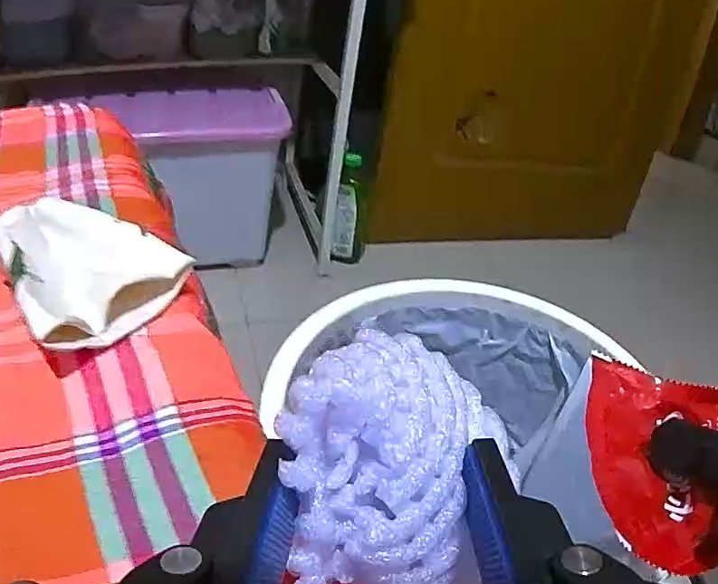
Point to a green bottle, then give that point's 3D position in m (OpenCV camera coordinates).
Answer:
(349, 219), at (-0.019, -0.150, 1.154)

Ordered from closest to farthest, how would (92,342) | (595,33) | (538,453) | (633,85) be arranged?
(92,342) < (538,453) < (595,33) < (633,85)

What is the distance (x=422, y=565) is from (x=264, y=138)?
0.942 meters

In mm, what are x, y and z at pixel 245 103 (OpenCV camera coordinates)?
(-227, -375, 1051)

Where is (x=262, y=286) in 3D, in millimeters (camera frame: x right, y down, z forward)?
(-198, -11, 1125)

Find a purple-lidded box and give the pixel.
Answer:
[209,165]

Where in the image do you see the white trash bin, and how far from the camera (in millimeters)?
(300, 337), 315 millimeters

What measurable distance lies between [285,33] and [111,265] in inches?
41.44

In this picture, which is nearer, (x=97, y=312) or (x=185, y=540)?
(x=185, y=540)

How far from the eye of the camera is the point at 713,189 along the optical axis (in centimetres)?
217.4

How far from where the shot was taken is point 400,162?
1.176 metres

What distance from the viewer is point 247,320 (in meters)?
1.043

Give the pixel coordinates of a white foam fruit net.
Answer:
[381,464]

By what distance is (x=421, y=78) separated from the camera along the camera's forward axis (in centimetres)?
107.0

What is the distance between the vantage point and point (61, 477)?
170 mm

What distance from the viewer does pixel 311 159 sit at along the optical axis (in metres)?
1.305

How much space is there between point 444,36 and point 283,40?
351 millimetres

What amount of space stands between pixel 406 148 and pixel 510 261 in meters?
0.398

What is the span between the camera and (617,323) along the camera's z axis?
1.199 metres

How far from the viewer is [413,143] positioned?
1155mm

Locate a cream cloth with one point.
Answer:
(82, 273)

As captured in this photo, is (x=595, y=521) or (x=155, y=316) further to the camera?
(x=595, y=521)

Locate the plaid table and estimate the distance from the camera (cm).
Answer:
(73,445), 18.3 cm
